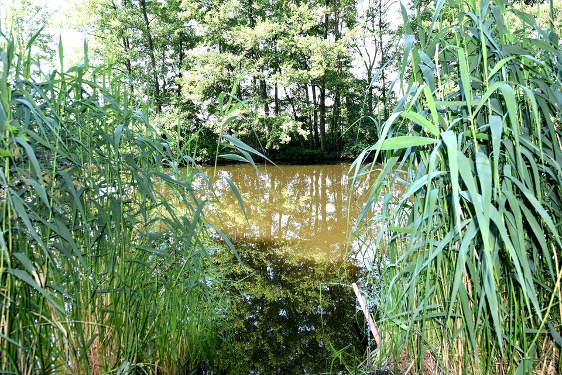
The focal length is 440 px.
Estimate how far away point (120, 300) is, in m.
3.062
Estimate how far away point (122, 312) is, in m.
3.022
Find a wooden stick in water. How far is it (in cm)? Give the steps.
Position in the image: (367, 315)
Edge pixels: (353, 282), (380, 347)
Apparent span = sqrt((380 - 353)^2 + (347 - 282)^2) = 70 px
Actual span: about 60.0 cm
Distance from the camera = focal length * actual span / apparent span = 440 * 60.0 / 70 = 377.1 cm
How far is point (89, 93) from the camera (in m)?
3.070
